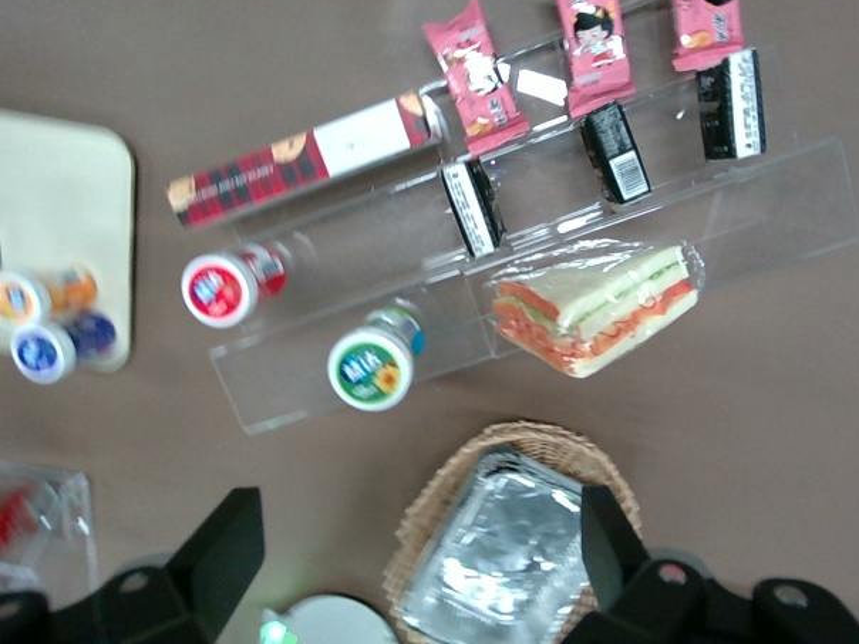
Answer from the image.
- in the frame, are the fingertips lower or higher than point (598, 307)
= lower
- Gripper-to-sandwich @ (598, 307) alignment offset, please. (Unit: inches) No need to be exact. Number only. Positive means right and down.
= [4, -1]
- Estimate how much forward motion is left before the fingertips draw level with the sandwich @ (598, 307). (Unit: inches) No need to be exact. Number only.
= 7
